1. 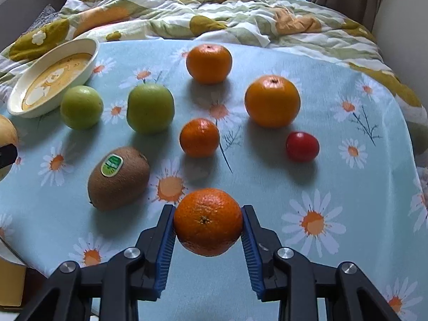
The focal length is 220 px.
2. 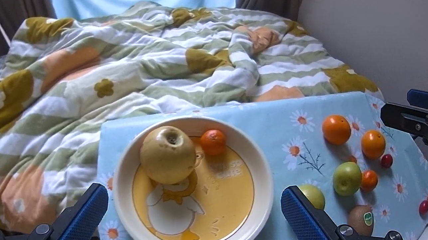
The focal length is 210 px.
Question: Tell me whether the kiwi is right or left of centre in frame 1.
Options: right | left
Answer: left

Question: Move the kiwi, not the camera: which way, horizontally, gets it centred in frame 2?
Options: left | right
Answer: left

